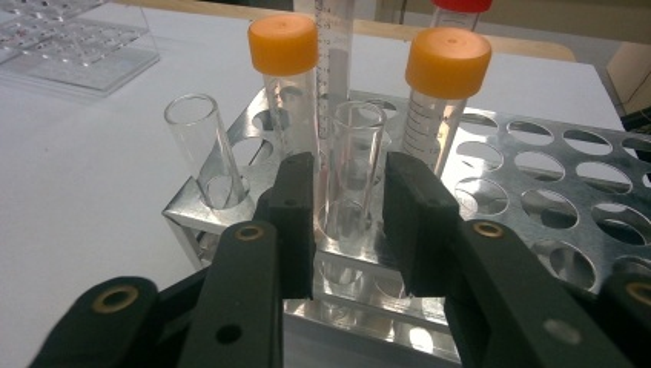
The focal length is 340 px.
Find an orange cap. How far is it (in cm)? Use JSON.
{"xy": [450, 49], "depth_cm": 8.4}
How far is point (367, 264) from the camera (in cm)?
9.5
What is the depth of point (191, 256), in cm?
13.4
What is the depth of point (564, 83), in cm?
32.3
